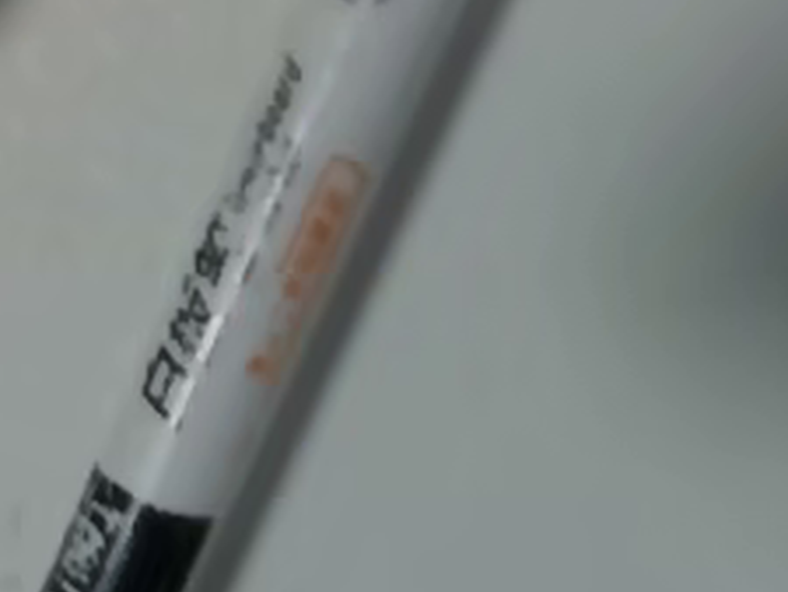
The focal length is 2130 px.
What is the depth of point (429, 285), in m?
0.224
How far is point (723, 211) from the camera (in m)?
0.220
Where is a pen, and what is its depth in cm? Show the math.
Pixel: (236, 355)
Edges: (158, 340), (286, 395)
Apparent size = √((286 - 158)² + (395 - 340)²) = 139 px
Actual size ≈ 1.4 cm
Depth = focal length × actual size / apparent size = 2130 × 1.4 / 139 = 21.5 cm
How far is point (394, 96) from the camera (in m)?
0.205
